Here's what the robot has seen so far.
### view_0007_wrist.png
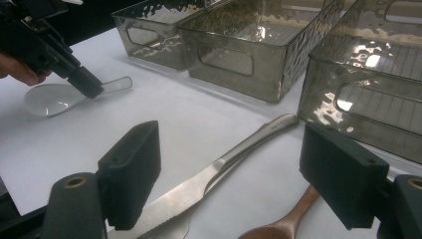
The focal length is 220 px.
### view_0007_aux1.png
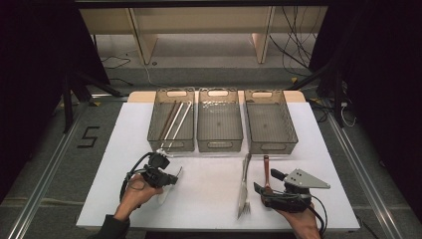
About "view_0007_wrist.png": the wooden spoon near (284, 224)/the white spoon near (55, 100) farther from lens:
the white spoon
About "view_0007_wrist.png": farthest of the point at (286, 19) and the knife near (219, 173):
the point at (286, 19)
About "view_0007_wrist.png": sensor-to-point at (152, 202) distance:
7.5 inches
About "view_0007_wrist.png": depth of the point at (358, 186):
2.6 inches
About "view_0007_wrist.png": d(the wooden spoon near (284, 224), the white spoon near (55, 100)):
13.2 inches
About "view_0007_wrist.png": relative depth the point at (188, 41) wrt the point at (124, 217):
8.7 inches
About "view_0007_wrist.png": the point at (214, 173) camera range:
8.0 inches
